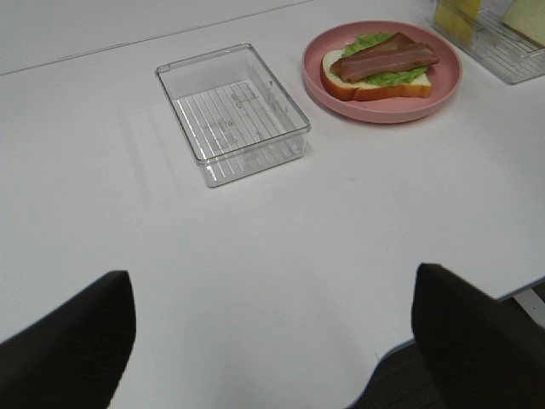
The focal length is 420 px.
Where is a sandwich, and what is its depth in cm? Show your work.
Pixel: (383, 66)
Endpoints: (320, 69), (436, 63)
Span in the image = sqrt((436 - 320)^2 + (69 - 63)^2) = 116 px
Physical span: about 15.3 cm
Distance = focal length * physical span / span in the image = 420 * 15.3 / 116 = 55.4 cm
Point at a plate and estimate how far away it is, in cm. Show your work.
Pixel: (396, 110)
Endpoints: (303, 72), (461, 72)
Span in the image = 461 - 303 = 158 px
Physical span: about 20.3 cm
Distance = focal length * physical span / span in the image = 420 * 20.3 / 158 = 54.0 cm
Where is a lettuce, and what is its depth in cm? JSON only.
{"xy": [364, 42], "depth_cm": 59.6}
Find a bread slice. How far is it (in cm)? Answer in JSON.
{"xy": [345, 91], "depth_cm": 54.6}
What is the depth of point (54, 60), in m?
0.64
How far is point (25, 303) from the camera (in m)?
0.38
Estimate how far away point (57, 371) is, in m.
0.08
